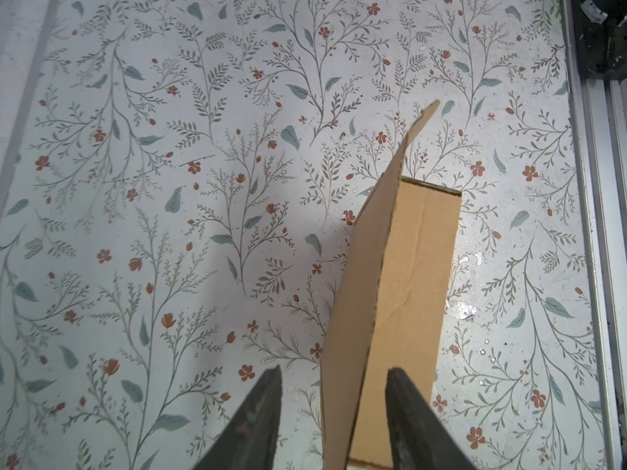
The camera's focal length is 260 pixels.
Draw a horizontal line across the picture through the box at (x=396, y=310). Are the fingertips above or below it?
below
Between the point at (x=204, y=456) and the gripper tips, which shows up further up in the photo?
the gripper tips
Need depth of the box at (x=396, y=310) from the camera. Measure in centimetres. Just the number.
14.5
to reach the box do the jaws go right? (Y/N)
Y
